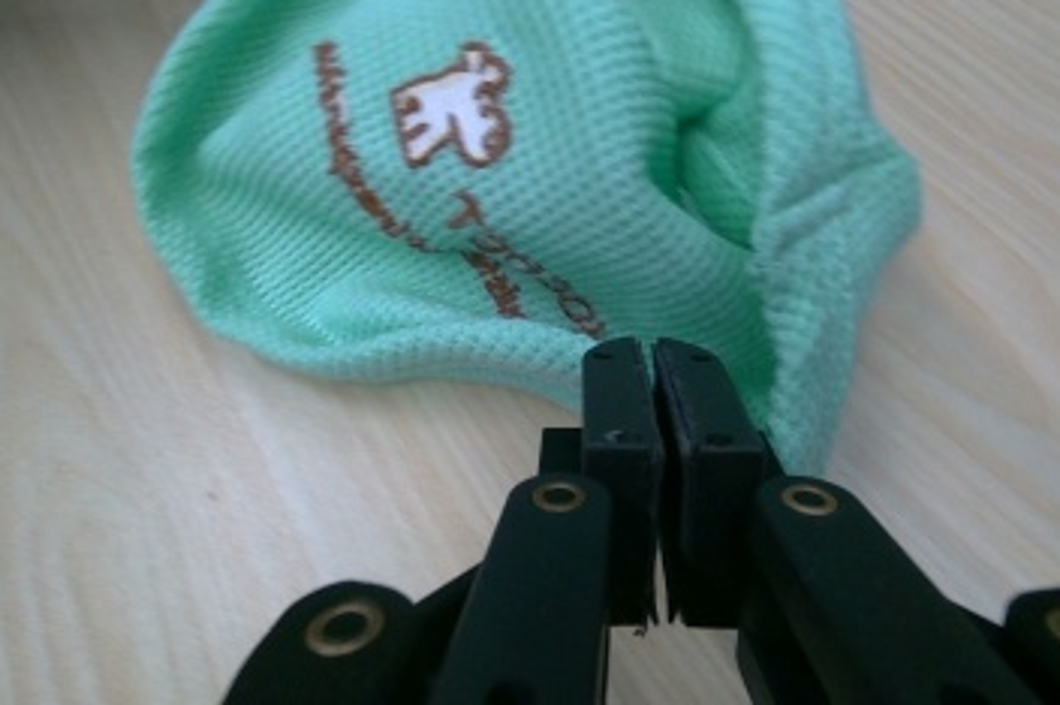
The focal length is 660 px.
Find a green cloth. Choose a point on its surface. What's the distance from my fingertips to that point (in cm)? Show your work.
Where the fingertips would meet: at (632, 381), depth: about 11.2 cm
Green cloth: at (477, 176), depth: about 11.3 cm
Ahead = object depth - fingertip depth = 11.3 - 11.2 = 0.1 cm
Right of the fingertips: about -2.7 cm
Down from the fingertips: about -3.5 cm
Straight-line distance = sqrt(ahead^2 + right^2 + down^2) = sqrt(0.1^2 + (-2.7)^2 + (-3.5)^2) = 4.4 cm
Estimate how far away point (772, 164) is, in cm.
9.0
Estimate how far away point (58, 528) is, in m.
0.130
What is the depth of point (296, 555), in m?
0.125
